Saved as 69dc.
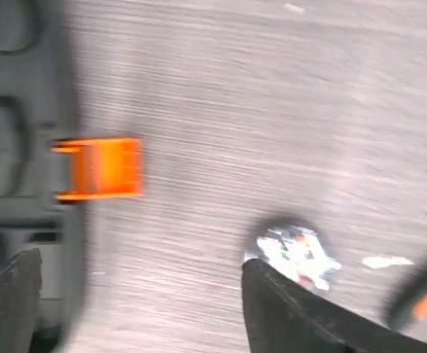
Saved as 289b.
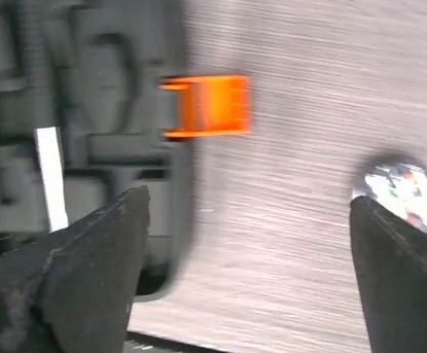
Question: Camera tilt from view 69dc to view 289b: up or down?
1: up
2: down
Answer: 2

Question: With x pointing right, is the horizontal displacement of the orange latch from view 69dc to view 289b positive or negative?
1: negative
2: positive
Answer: 2

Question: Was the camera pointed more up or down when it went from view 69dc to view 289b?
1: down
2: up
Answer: 1

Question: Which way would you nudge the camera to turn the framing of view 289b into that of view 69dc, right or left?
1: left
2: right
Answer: 2

